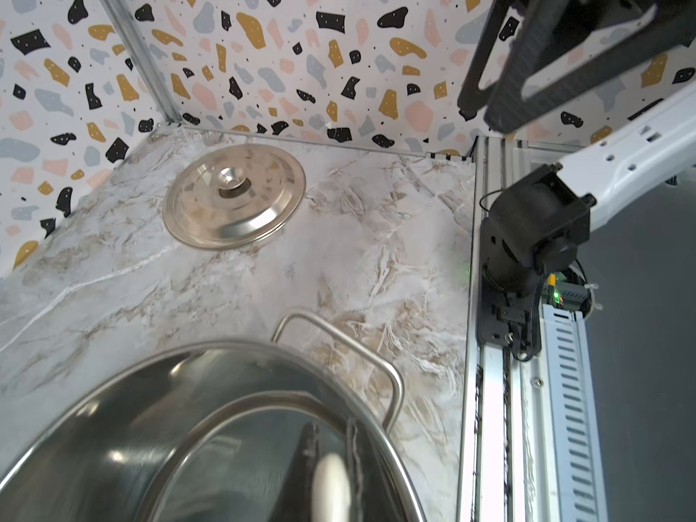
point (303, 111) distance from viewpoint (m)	0.643
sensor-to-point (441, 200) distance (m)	0.508
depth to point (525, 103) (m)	0.138
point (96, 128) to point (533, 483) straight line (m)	0.864
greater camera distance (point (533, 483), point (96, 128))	point (96, 128)
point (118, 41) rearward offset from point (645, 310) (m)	0.194
